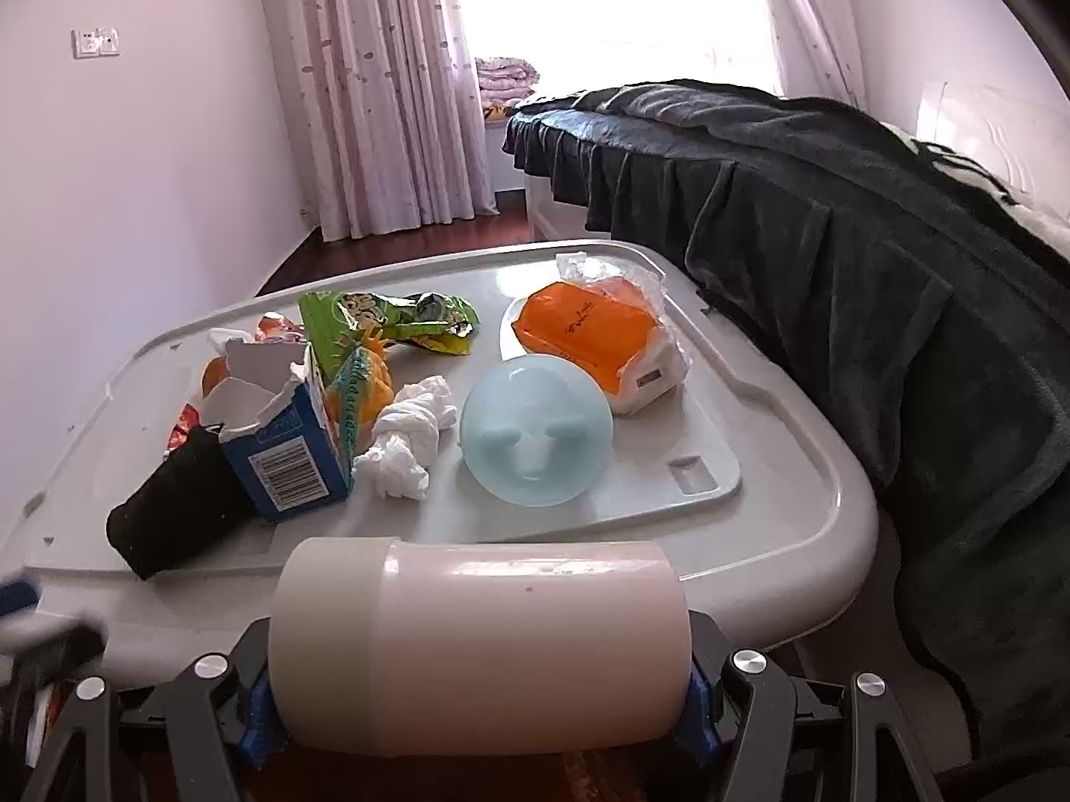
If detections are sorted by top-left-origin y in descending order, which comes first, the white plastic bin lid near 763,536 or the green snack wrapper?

the white plastic bin lid

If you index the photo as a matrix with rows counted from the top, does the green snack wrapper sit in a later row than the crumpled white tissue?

no

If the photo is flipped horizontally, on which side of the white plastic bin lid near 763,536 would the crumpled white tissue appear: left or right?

right

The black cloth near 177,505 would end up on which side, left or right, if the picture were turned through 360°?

left

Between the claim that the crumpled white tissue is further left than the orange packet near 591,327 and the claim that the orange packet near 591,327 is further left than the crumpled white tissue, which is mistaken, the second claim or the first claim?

the second claim

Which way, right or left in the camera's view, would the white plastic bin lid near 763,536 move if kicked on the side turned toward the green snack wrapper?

right

